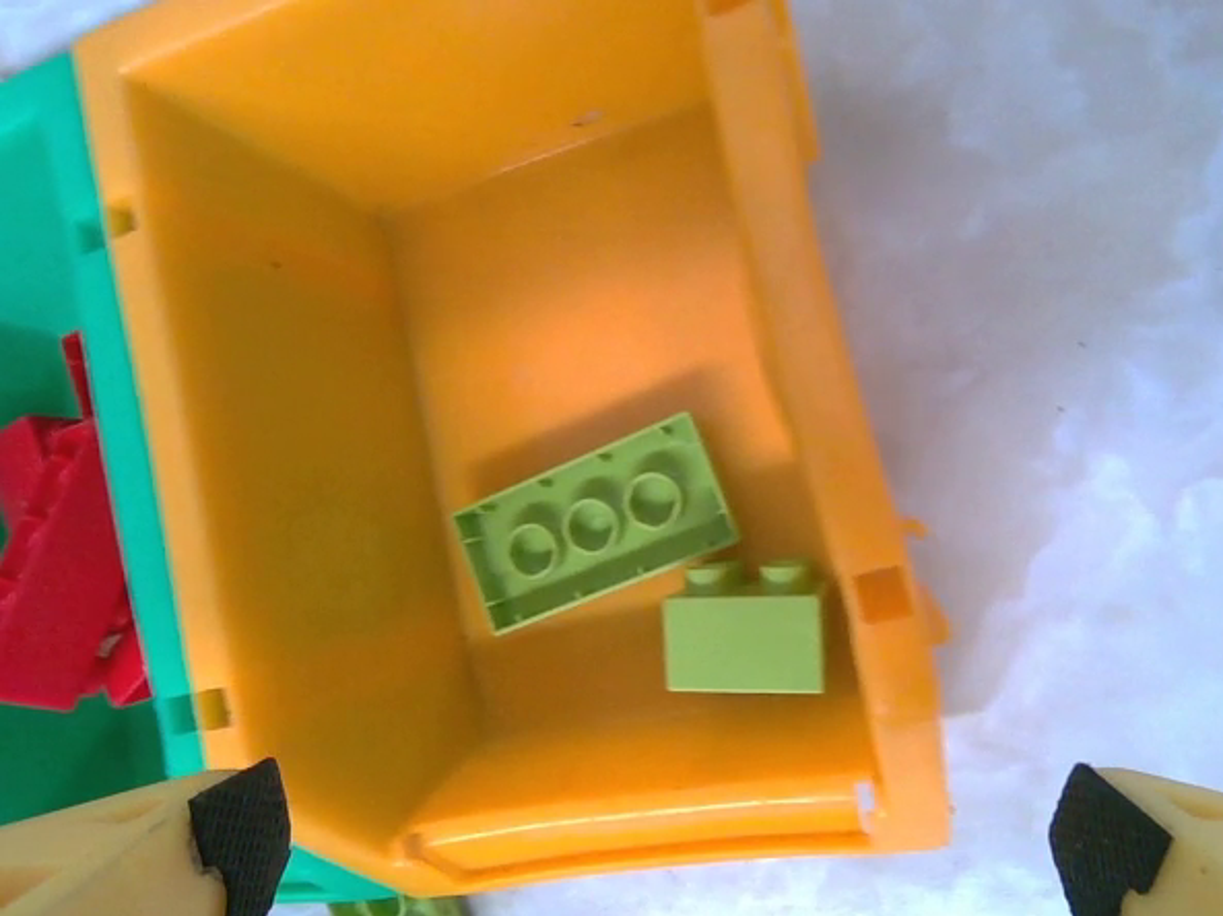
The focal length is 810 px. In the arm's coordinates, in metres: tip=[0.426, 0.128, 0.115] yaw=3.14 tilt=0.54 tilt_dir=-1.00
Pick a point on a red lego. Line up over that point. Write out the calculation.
Red lego: at (71, 648)
Spot straight below the gripper: (771, 682)
Gap right in the image ~ -0.153 m
Gap up in the image ~ 0.003 m
Image right, in the arm's axes = (cos(yaw), sin(yaw)) = (cos(3.14), sin(3.14)) = (-1.000, 0.002)
Image up, in the arm's axes = (-sin(yaw), cos(yaw)) = (-0.002, -1.000)
Move = gap right * image right + gap up * image up = -0.153 * (-1.000, 0.002) + 0.003 * (-0.002, -1.000) = (0.153, -0.003) m
New position = tip + move = (0.426, 0.128) + (0.153, -0.003) = (0.579, 0.125) m
Length of the move = sqrt(0.153**2 + (-0.003)**2) = 0.153 m
Already lined up (within 0.02 m)? 0.153 >= 0.02, so no
